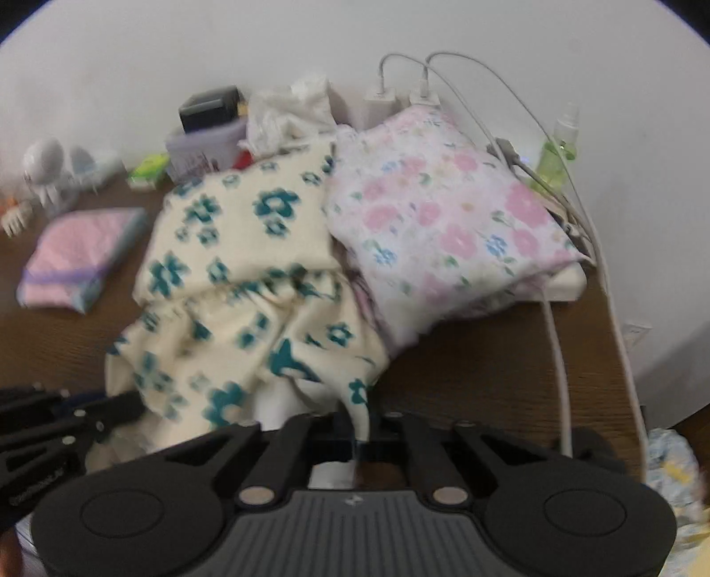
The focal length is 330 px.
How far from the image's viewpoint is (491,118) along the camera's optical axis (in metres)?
0.270

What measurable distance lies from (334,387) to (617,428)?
8.20 inches

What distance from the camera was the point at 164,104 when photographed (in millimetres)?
308

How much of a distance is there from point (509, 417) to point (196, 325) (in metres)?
0.204

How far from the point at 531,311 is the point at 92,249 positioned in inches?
16.85

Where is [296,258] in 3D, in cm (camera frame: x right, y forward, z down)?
(-3.6, 19.8, -3.8)

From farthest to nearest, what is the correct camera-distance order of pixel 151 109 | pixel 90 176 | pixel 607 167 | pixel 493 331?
1. pixel 90 176
2. pixel 151 109
3. pixel 607 167
4. pixel 493 331

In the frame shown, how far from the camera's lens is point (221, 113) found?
28.9 centimetres

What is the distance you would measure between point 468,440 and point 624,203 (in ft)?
1.359

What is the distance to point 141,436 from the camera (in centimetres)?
17.1

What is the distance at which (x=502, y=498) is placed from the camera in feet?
0.173

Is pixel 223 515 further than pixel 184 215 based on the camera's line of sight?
No

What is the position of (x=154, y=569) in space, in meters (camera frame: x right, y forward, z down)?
(-0.030, 0.032, 0.037)

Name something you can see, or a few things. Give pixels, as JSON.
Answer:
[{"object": "white cables", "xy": [559, 355]}]

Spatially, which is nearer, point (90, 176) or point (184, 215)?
point (184, 215)

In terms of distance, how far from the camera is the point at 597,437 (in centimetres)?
16.2

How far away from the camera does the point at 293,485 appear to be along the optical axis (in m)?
0.066

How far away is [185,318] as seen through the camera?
0.188 meters
